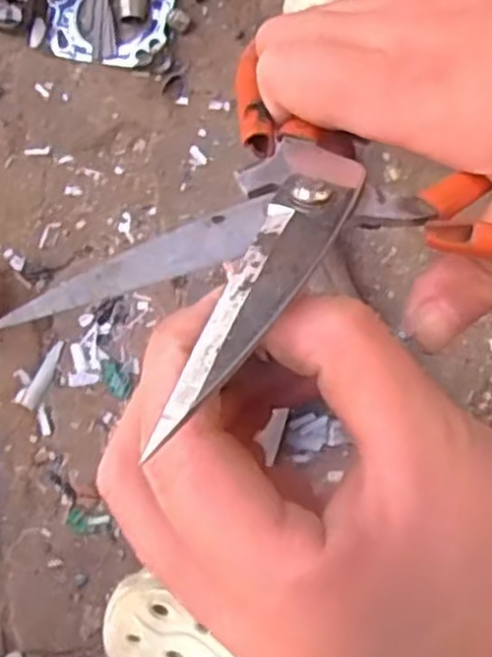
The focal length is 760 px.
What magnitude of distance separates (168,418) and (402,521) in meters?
0.055

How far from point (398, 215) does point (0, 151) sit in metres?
0.631

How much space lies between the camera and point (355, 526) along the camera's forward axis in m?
0.164

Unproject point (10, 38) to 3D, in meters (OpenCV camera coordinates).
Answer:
(-0.238, -0.293, 0.755)

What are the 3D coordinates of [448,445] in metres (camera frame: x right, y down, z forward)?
(0.045, 0.026, 0.173)

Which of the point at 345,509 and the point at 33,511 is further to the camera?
the point at 33,511

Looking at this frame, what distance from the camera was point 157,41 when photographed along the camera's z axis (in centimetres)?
74.1

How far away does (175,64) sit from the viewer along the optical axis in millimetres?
749

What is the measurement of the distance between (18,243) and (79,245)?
0.061 metres

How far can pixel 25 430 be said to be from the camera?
738 millimetres

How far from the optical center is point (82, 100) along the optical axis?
755mm

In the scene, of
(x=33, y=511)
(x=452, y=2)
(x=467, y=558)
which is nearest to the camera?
(x=467, y=558)

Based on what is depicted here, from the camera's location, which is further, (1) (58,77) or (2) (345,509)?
(1) (58,77)

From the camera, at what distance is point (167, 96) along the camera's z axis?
2.455 feet

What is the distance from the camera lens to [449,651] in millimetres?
163

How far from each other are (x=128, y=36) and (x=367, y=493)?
67.5 cm

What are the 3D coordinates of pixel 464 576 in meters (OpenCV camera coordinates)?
(0.046, 0.051, 0.164)

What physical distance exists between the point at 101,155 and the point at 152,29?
13.6 cm

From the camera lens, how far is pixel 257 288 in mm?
174

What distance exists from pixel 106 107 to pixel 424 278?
616 millimetres

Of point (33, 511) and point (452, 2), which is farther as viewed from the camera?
point (33, 511)

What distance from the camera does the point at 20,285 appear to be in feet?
2.511

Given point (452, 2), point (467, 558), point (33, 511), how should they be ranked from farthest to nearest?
point (33, 511), point (452, 2), point (467, 558)
